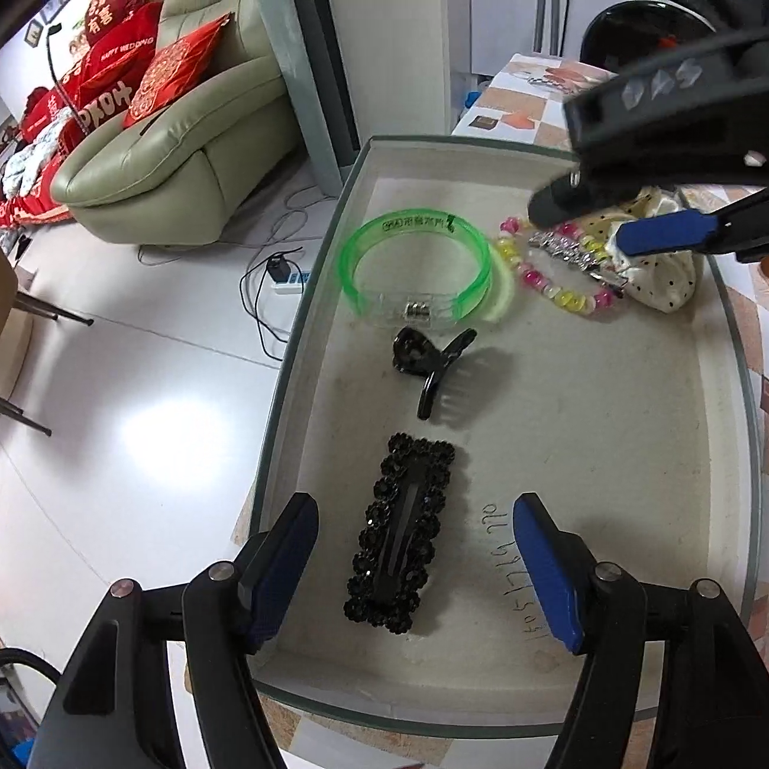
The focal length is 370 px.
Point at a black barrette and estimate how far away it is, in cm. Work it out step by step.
Location: (403, 524)
Endpoints: (366, 524), (431, 540)
Span in pixels = sqrt((431 - 366)**2 + (540 - 524)**2) = 67 px
True span ~ 2.6 cm
Distance = focal length * true span / span in pixels = 370 * 2.6 / 67 = 14.4 cm
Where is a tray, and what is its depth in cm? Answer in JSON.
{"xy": [623, 417], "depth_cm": 15.1}
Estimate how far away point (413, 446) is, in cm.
14.9
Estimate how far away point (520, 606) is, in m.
0.129
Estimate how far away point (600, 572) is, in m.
0.069
